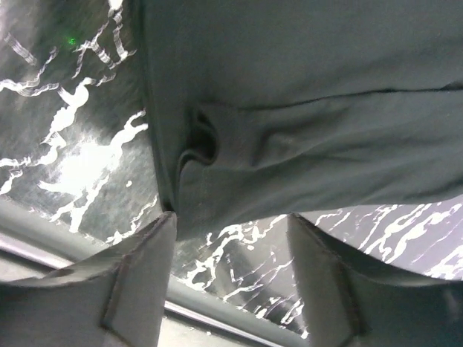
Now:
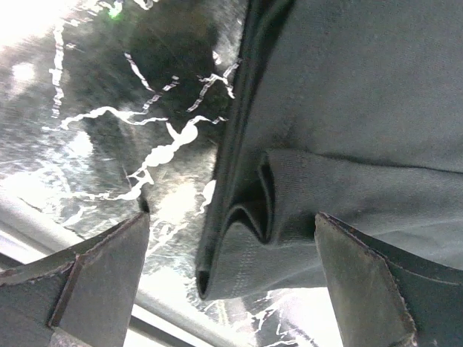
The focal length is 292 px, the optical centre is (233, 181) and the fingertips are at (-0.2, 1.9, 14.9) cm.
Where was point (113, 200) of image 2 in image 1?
[34, 166]
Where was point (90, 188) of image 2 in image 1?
[11, 158]
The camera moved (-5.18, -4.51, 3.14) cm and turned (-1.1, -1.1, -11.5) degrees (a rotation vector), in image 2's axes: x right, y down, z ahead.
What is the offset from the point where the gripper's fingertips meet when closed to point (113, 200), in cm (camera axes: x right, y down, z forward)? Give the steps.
In image 1: (34, 166)
Lens distortion: small
Without the rotation = (34, 166) rotated by (1.1, 1.1, 11.5) degrees = (49, 122)
Disparity in y = 122 - 200 = -78 px
Pixels from centre = 122 - 181 = -59 px
Depth = (focal length * move down - pixels from centre * move ahead) / disparity = (292 * (-4.51) - (-59) * 3.14) / (-78) = (-1316.92 - (-185.26)) / (-78) = -1131.66 / (-78) = 14.5 cm
Right of the camera = (x - centre x) * depth / focal length = (113 - 233) * 14.5 / 292 = -6.0 cm
Down from the camera = (y - centre y) * depth / focal length = (200 - 181) * 14.5 / 292 = 0.9 cm
From the fingertips = (right, down, depth) - fingertips = (-6.0, 0.9, 14.5) - (-0.2, 1.9, 14.9) = (-5.8, -1.0, -0.4) cm
Between the fingers? no
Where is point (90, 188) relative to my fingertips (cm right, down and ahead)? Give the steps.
In image 1: (11, 158)
Lens distortion: small
Without the rotation = (11, 158) rotated by (1.1, 1.1, 11.5) degrees = (28, 110)
Disparity in y = 110 - 188 = -78 px
Pixels from centre = 110 - 181 = -71 px
Depth = (focal length * move down - pixels from centre * move ahead) / disparity = (292 * (-4.51) - (-71) * 3.14) / (-78) = (-1316.92 - (-222.94)) / (-78) = -1093.98 / (-78) = 14.0 cm
Right of the camera = (x - centre x) * depth / focal length = (90 - 233) * 14.0 / 292 = -6.9 cm
Down from the camera = (y - centre y) * depth / focal length = (188 - 181) * 14.0 / 292 = 0.3 cm
From the fingertips = (right, down, depth) - fingertips = (-6.9, 0.3, 14.0) - (-0.2, 1.9, 14.9) = (-6.7, -1.6, -0.9) cm
Between the fingers? no
